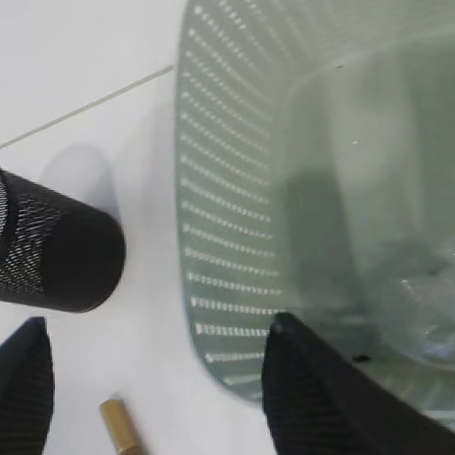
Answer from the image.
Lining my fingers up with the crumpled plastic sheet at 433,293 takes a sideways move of 0.130 m right.
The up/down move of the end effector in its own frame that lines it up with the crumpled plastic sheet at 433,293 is 0.052 m down.
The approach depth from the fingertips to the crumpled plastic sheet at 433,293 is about 0.095 m.
